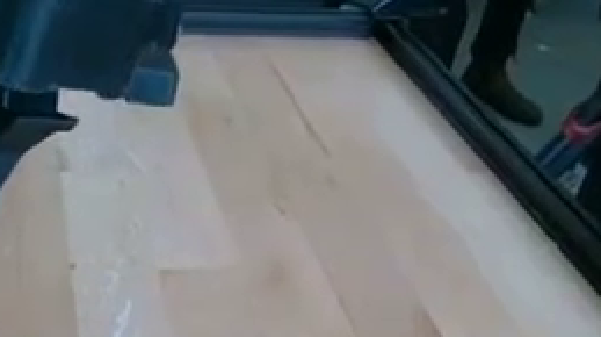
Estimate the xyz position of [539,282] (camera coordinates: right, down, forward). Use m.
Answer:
(0.135, 0.067, 0.452)

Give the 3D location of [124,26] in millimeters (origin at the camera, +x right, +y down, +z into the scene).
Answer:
(-49, -39, 210)

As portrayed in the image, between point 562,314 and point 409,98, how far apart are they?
0.802ft

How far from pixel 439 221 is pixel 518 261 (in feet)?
0.17

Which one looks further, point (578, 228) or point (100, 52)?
point (578, 228)

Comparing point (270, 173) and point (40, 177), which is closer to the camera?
point (40, 177)

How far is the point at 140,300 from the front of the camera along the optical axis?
372mm

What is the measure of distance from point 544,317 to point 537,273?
3.8 cm

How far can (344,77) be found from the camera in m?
0.64

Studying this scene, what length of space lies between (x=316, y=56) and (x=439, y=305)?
12.12 inches

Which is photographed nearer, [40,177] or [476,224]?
[40,177]

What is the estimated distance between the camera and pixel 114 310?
14.31 inches

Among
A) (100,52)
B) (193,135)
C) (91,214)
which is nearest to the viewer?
(100,52)

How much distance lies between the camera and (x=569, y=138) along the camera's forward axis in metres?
1.30

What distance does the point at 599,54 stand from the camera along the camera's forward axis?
114.65 inches

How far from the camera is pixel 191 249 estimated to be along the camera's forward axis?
41.6 cm

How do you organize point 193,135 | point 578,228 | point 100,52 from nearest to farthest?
point 100,52, point 578,228, point 193,135

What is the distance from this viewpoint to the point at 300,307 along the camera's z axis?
39.2 centimetres

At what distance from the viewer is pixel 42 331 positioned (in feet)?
1.12

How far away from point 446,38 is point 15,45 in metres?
0.59

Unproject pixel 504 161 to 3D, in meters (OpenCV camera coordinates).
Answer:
(0.135, -0.002, 0.541)

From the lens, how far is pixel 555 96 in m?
2.54

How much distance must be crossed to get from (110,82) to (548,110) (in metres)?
2.36
